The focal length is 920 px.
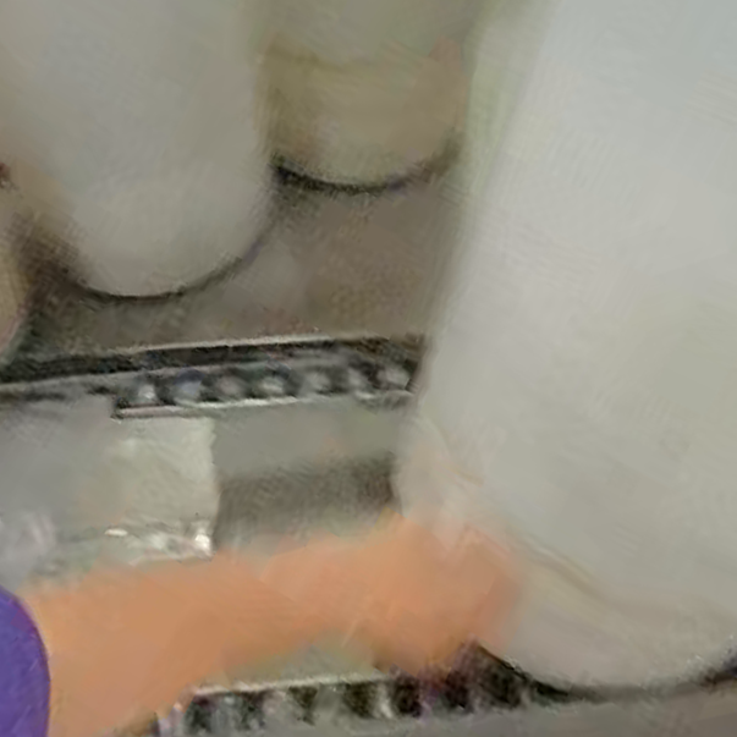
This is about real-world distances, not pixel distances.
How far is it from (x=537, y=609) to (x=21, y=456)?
76.6 centimetres

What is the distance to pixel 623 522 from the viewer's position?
3.779 feet

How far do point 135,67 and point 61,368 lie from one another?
56.2 centimetres

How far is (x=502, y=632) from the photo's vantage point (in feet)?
3.973

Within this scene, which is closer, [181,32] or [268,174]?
[181,32]

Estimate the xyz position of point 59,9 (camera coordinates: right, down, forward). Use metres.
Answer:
(-0.519, -0.602, 1.438)

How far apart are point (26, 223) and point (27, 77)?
26.4 centimetres

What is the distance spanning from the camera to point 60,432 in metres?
1.375

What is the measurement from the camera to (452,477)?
1206 millimetres

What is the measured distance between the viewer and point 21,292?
161.9 centimetres

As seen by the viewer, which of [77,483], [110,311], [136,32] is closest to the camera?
[77,483]

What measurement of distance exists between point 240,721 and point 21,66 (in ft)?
3.549

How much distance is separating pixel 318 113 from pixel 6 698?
1.480 metres

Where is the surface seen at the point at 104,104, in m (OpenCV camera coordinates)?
(-0.476, -0.476, 1.573)

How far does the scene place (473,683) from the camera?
1.224 meters

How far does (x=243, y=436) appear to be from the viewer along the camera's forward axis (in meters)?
1.387

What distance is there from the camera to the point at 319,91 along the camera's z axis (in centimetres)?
167.4

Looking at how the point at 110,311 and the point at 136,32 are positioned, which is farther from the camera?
the point at 110,311

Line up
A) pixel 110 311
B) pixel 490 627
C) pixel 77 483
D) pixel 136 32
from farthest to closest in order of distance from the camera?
1. pixel 110 311
2. pixel 136 32
3. pixel 77 483
4. pixel 490 627

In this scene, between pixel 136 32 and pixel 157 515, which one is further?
pixel 136 32

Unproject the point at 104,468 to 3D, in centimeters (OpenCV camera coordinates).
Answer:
(-39.7, 14.8, 136.3)

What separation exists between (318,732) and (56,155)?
1.044 m

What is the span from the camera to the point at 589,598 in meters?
1.182
